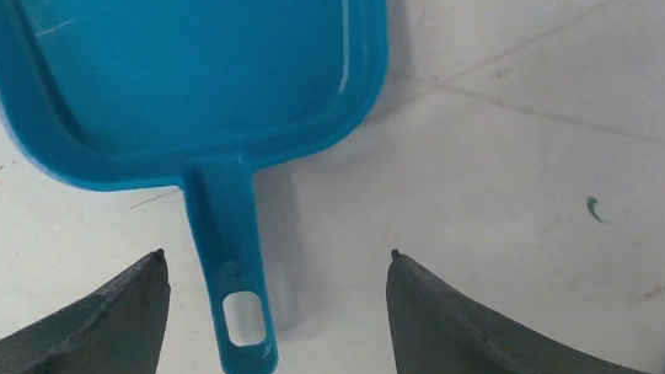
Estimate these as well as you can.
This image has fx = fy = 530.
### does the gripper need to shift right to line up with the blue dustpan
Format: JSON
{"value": false}

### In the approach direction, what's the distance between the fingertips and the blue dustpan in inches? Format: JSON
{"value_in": 2.8}

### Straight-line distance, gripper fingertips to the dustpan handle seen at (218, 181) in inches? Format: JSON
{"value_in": 1.4}

